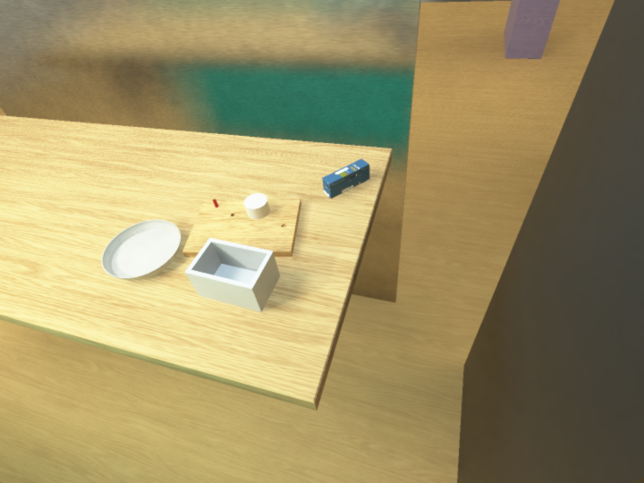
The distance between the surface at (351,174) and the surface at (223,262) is 11 inches.
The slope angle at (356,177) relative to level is 90 deg.
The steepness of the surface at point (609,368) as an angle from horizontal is 90 deg.
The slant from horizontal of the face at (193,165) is 0 deg.
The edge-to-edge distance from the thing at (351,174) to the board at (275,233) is 2 inches.
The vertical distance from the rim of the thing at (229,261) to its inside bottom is 2 inches.
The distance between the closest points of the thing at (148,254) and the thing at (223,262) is 3 inches.
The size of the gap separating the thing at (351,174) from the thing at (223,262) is 8 inches.
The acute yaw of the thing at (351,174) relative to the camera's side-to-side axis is 33 deg.
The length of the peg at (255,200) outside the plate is 1 inch.
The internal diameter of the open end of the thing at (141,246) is 5 inches.
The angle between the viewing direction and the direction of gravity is 43 deg.
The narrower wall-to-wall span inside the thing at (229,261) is 2 inches.
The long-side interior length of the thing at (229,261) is 4 inches.
